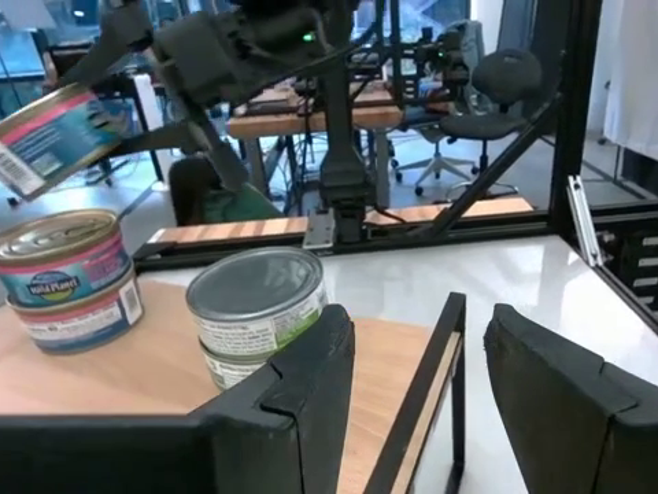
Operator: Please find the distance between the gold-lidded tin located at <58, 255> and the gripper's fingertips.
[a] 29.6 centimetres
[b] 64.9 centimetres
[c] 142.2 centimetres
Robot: a
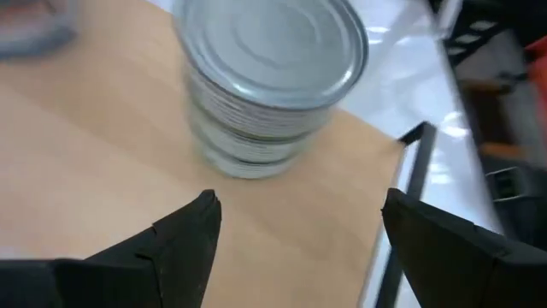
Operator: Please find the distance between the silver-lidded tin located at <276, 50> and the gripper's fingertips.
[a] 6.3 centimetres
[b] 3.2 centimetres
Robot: a
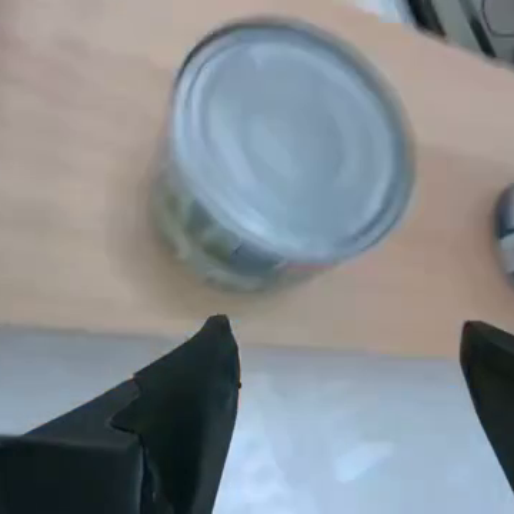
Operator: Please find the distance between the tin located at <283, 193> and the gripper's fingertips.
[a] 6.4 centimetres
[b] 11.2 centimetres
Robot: a
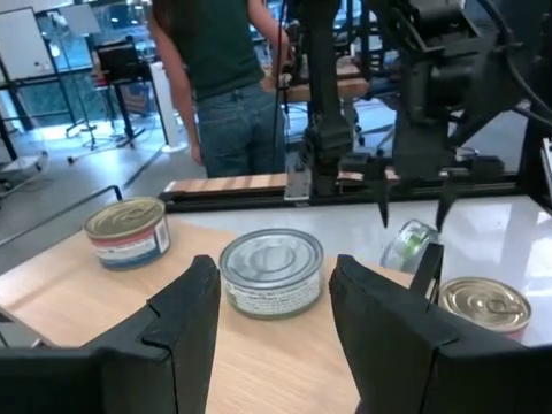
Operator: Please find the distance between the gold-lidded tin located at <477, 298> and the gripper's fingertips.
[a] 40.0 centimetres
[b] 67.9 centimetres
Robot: a
